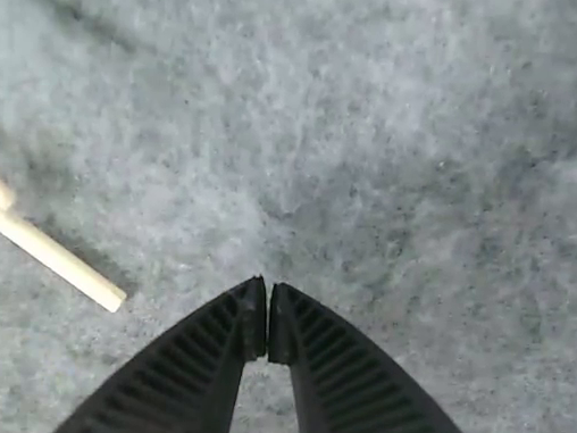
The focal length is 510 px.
How far is the spot at pixel (173, 206) located from the spot at pixel (85, 351)? Answer in centimeters. Answer: 4.5 cm
Estimate how far from the lens the spot at pixel (173, 206) is. Answer in centimeters. Answer: 12.5 cm
Compute the norm of the vector from the spot at pixel (272, 78) to the spot at pixel (107, 300). Answer in centimeters. Answer: 6.7 cm
Along the viewing direction, how far away is the spot at pixel (222, 186)? Answer in centimeters. Answer: 12.4 cm
What's the depth of the spot at pixel (272, 78) in this frame? Answer in centimeters. Answer: 11.9 cm
Find the distance between the spot at pixel (86, 254) and the camera. Answer in centimeters. Answer: 12.6 cm
For this image, determine the depth of the spot at pixel (85, 351). Answer in centimeters. Answer: 13.3 cm
Distance, the spot at pixel (86, 254) to the spot at pixel (222, 186)? Answer in centimeters. Answer: 3.7 cm
